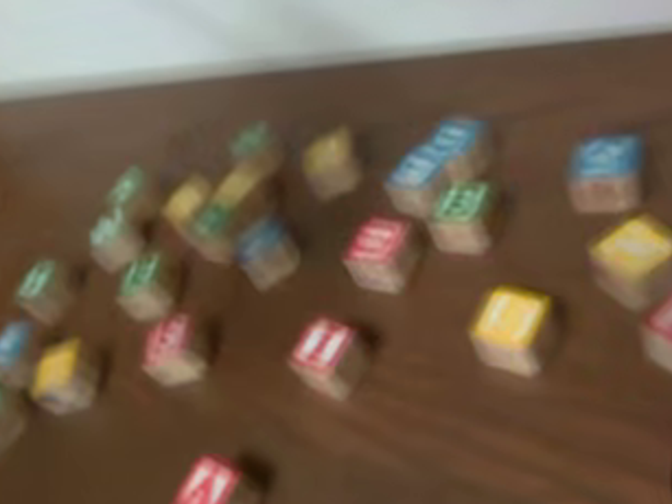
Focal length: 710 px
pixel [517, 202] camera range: 462 millimetres
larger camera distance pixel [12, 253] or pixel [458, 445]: pixel [12, 253]
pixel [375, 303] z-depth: 455 millimetres
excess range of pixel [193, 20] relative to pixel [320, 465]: 285 millimetres
